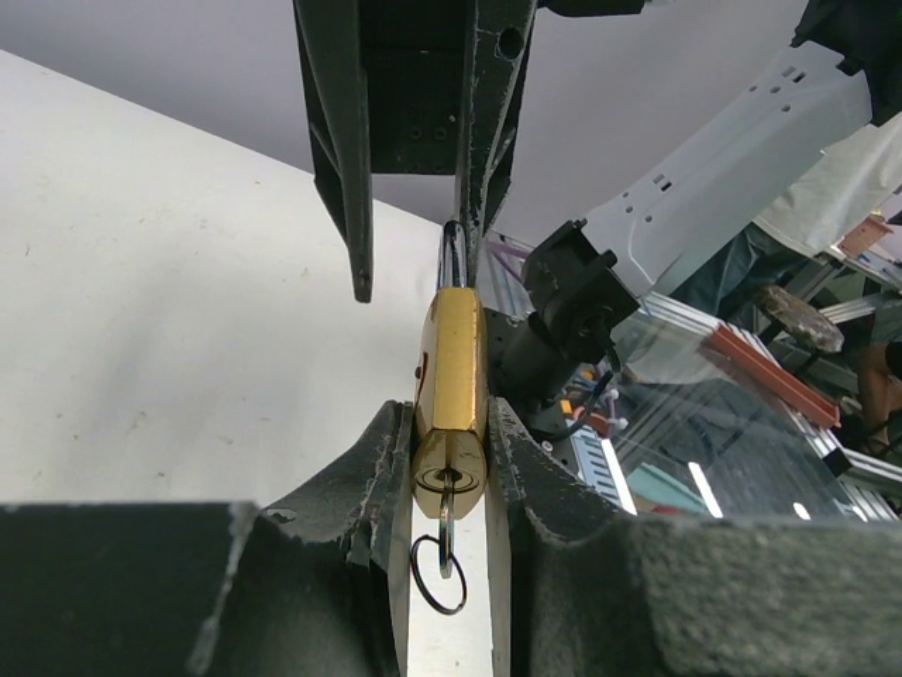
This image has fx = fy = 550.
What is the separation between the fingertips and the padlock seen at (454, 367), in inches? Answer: My estimate: 1.3 inches.
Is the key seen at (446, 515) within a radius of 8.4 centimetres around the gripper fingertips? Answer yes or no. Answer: Yes.
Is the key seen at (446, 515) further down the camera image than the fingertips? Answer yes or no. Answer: Yes.
